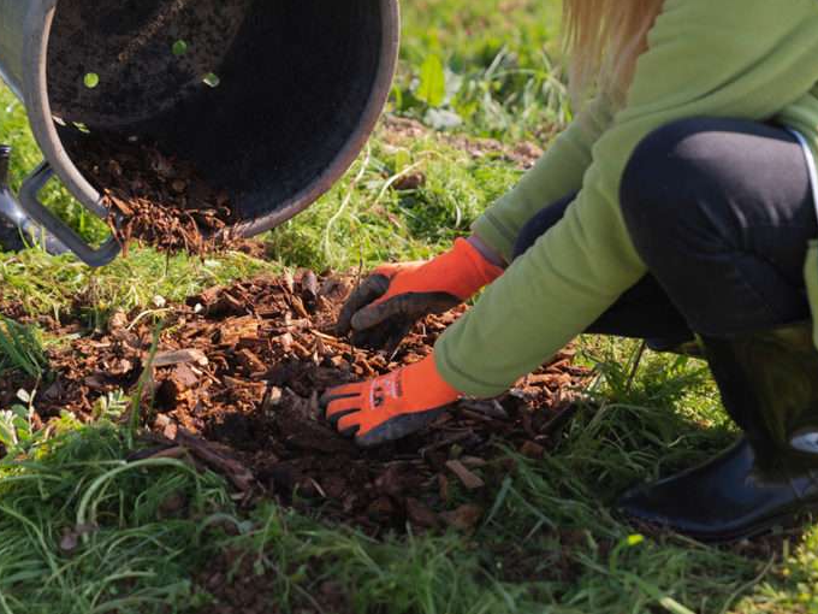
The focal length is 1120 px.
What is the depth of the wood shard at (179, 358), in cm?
225.4
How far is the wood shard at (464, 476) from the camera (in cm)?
191.6
